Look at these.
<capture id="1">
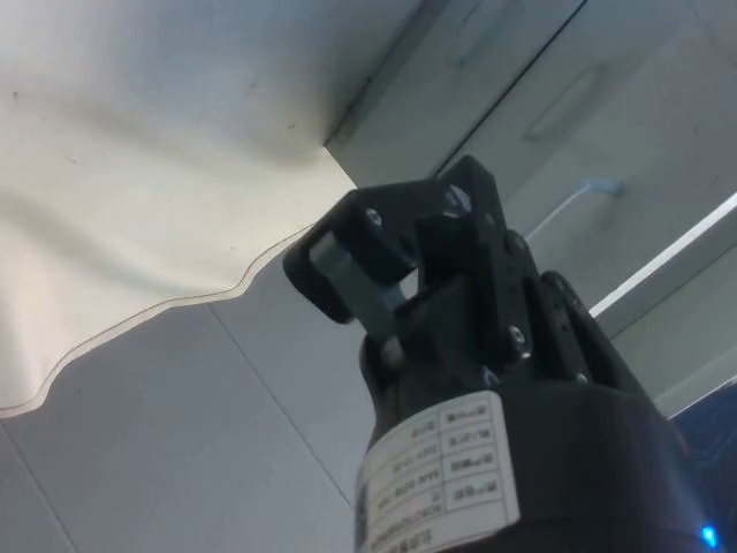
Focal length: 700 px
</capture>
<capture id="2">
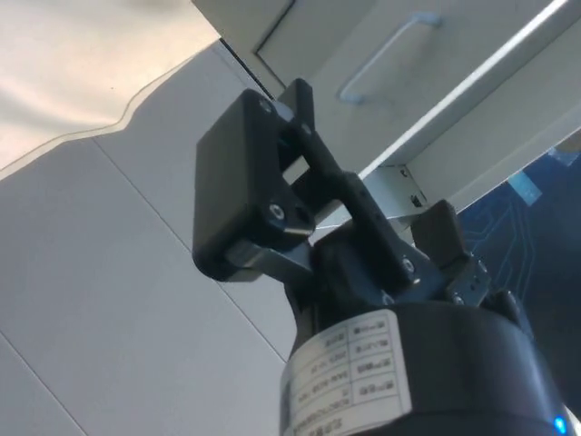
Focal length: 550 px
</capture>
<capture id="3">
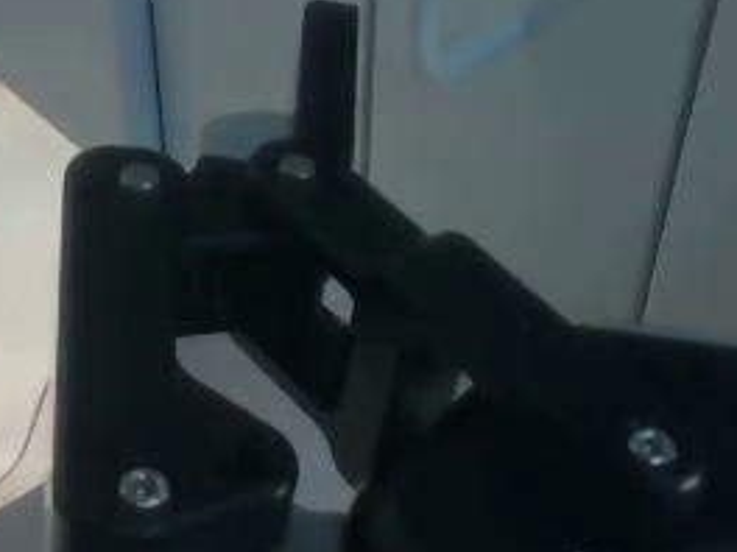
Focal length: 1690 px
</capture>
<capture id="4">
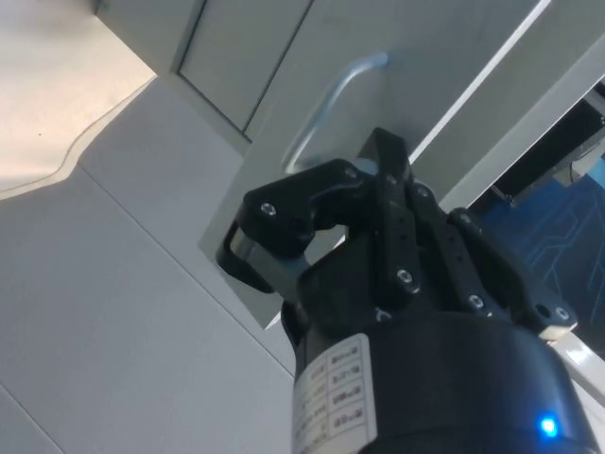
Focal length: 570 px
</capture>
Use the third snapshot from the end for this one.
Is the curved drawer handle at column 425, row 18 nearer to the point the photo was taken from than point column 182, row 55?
Yes.

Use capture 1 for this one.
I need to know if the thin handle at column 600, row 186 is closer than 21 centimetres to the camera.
No.

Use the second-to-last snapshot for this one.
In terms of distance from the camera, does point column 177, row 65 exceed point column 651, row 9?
Yes.

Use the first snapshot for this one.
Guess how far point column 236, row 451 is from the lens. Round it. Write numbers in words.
One hundred twenty-three centimetres.

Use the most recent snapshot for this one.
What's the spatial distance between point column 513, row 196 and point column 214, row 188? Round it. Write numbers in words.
One hundred fifty-four centimetres.

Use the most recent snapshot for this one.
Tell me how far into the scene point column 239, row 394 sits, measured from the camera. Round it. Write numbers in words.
One hundred fifteen centimetres.

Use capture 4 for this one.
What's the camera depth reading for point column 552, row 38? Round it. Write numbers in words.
Thirty-two centimetres.

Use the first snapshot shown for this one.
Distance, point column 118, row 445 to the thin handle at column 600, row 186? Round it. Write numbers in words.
One hundred eight centimetres.

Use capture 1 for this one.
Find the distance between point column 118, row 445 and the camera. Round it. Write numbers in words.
One hundred twenty-one centimetres.

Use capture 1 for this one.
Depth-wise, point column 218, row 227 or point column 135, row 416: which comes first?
Point column 218, row 227.

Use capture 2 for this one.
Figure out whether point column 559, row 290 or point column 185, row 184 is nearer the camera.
Point column 185, row 184.

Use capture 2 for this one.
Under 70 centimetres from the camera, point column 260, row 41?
Yes.

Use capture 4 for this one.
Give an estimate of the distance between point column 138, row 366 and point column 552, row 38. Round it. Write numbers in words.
One hundred two centimetres.

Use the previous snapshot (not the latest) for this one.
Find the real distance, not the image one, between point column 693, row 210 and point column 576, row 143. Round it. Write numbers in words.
Three centimetres.

